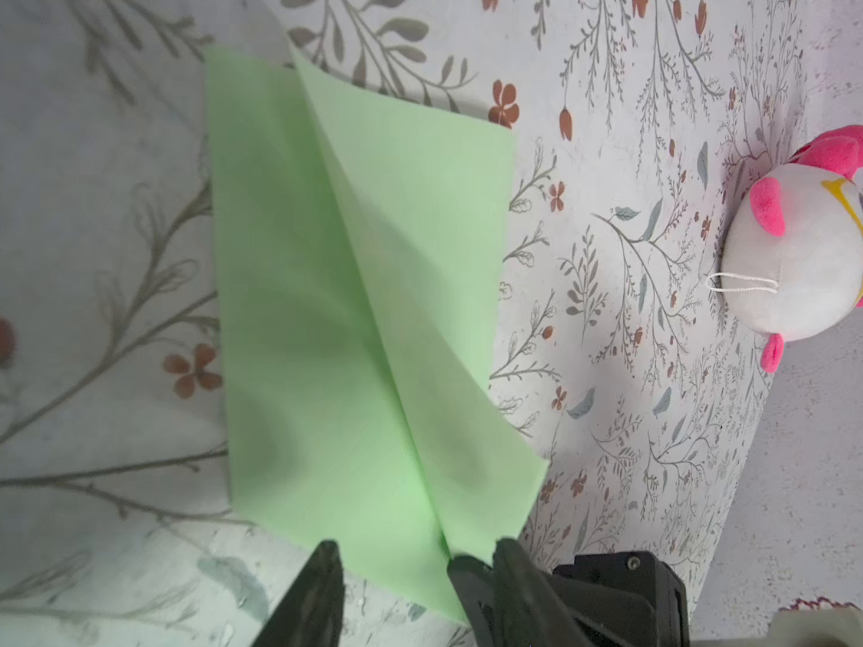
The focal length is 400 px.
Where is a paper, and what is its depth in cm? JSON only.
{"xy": [379, 455], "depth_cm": 13.2}
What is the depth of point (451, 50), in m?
0.12
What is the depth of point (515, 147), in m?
0.14
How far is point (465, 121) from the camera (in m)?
0.13
